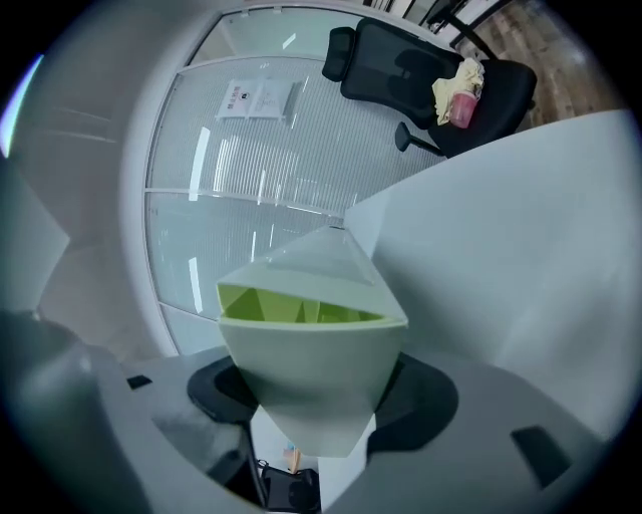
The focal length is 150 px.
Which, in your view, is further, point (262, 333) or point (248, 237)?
point (248, 237)

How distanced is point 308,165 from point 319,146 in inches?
5.34

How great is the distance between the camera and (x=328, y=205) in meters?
0.888

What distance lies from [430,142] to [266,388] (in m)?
1.357

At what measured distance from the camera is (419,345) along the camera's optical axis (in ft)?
0.628

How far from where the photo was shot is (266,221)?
90.1 centimetres

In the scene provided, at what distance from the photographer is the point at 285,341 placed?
0.070m

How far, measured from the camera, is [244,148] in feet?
2.427

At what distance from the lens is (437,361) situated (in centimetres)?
14.9

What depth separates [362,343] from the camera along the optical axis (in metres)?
0.071

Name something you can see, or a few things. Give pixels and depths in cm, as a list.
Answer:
- case (306, 346): 7.1 cm

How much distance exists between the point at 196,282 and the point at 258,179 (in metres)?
0.943

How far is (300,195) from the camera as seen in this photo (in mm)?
862

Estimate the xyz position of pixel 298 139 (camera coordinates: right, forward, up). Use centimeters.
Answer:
(-13.6, 74.8, 72.1)

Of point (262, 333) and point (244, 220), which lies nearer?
point (262, 333)

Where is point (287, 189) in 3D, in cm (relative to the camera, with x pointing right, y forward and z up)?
(-20.4, 84.5, 43.0)

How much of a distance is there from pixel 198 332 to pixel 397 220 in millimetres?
1849

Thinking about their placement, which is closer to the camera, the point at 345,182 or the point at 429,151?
the point at 429,151
